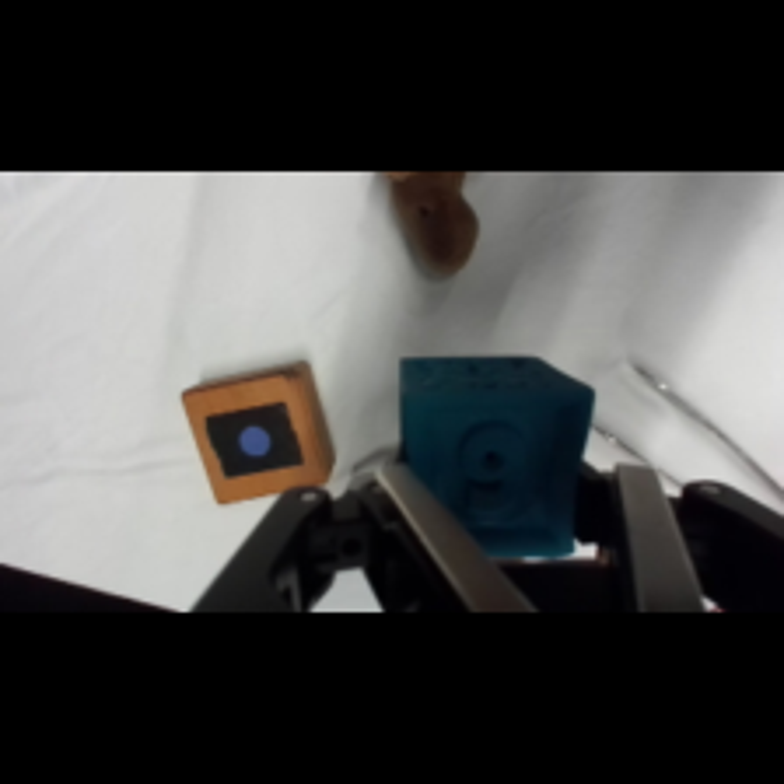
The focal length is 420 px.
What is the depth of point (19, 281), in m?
0.316
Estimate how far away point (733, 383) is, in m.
0.326
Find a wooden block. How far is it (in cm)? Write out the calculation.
Pixel: (264, 435)
Edges: (199, 450), (322, 420)
Apparent size = √((322 - 199)² + (450 - 420)²) = 127 px
Actual size ≈ 9.1 cm
Distance = focal length × actual size / apparent size = 420 × 9.1 / 127 = 30.1 cm
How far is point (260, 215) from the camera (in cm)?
30.5
